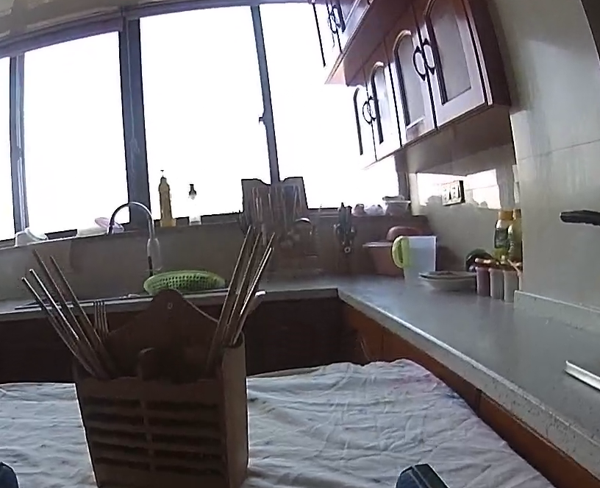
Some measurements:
how far away is the point at (109, 268) from the camera in this shot
A) 185 centimetres B) 339 centimetres
A) 185 centimetres
What is the distance between the camera and the point at (583, 261)?
A) 73 centimetres B) 36 centimetres
A) 73 centimetres
What distance separates the point at (297, 22) from the point at (181, 326)?
A) 419 centimetres B) 218 centimetres
B) 218 centimetres
Depth to the point at (257, 361), please.
A) 143 centimetres B) 73 centimetres
A) 143 centimetres
Can you tell how far the point at (41, 29) is from the camera?
A) 46 centimetres B) 95 centimetres C) 414 centimetres D) 199 centimetres
D) 199 centimetres
please estimate depth for the point at (297, 22)
A) 219 centimetres B) 456 centimetres
A) 219 centimetres
